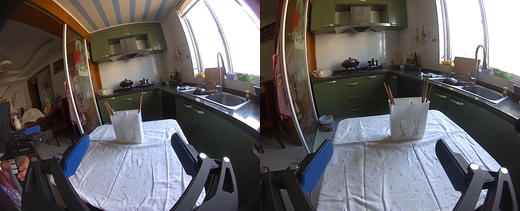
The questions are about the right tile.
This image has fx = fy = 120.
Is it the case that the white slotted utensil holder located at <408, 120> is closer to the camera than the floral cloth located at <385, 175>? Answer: no
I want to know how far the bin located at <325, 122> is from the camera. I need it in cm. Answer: It's about 168.1 cm away.
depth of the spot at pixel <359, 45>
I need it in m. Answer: Approximately 2.189 m.
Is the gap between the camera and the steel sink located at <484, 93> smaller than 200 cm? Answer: yes
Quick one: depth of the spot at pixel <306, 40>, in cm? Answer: Around 143.3 cm.
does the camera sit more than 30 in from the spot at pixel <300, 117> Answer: yes
